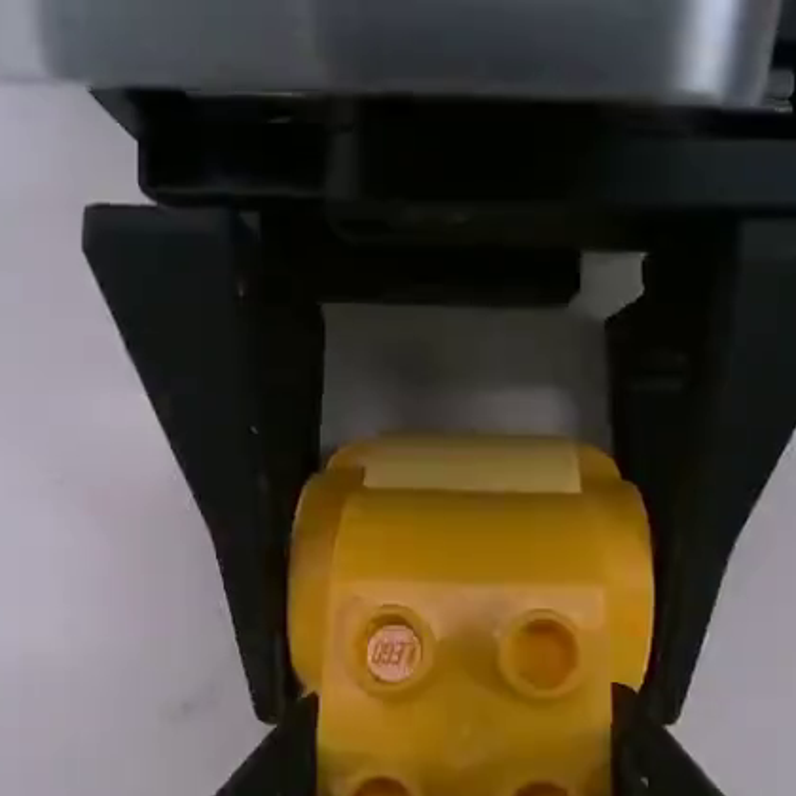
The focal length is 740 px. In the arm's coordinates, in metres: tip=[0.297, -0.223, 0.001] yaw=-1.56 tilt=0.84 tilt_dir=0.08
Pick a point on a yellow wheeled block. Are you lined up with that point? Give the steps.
Yellow wheeled block: at (470, 605)
Where the gripper would land, going straight down: (463, 730)
Gap right in the image ≈ 0.002 m
Gap up in the image ≈ 0.013 m
Image right, in the arm's axes = (cos(yaw), sin(yaw)) = (cos(-1.56), sin(-1.56)) = (0.011, -1.000)
Image up, in the arm's axes = (-sin(yaw), cos(yaw)) = (1.000, 0.011)
Move = gap right · image right + gap up · image up = 0.002 · (0.011, -1.000) + 0.013 · (1.000, 0.011) = (0.013, -0.002) m
Goal = tip + move = (0.297, -0.223) + (0.013, -0.002) = (0.310, -0.225) m
Length of the move = √(0.013² + (-0.002)²) = 0.013 m
Lined up (within 0.02 m)? 0.013 < 0.02, so yes
